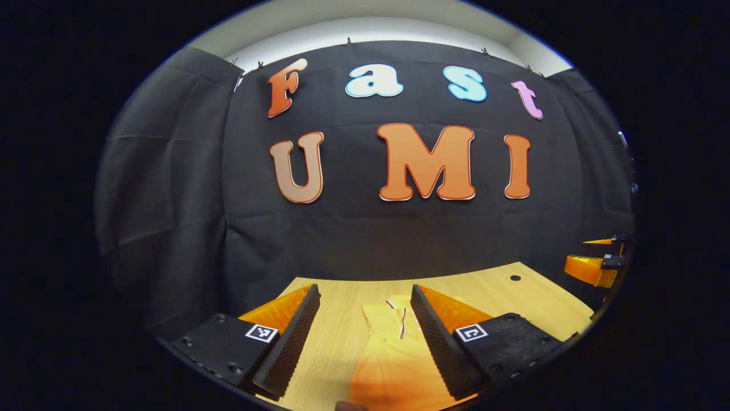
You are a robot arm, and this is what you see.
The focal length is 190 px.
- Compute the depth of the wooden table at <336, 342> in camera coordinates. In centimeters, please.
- About 37.7 centimeters
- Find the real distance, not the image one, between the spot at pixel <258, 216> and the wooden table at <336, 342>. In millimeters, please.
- About 693 millimeters
